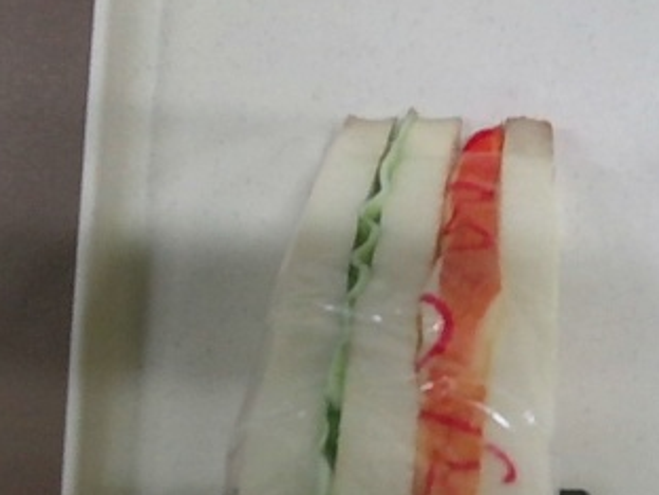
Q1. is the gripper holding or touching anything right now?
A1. I can't see it holding or touching anything; only a small dark bit shows at the bottom right edge, and I can't tell what that is.

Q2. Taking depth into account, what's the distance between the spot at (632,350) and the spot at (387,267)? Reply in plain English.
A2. Straight-line distance, the spot at (632,350) to the spot at (387,267): 76 millimeters.

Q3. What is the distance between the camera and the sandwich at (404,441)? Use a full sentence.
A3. Looking through the camera, the sandwich at (404,441) is about 123 millimeters away.

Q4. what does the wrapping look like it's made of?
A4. Thin clear plastic film.

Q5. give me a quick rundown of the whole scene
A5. A sandwich in clear wrap lies on a pale, off-white surface that looks like a tray. The sandwich has white bread with a frilly green layer and an orange-red filling. A darker brownish-grey area runs down the left side, past the pale surface's edge.

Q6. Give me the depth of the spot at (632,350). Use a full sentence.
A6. In this image, the depth of the spot at (632,350) is roughly 185 millimeters.

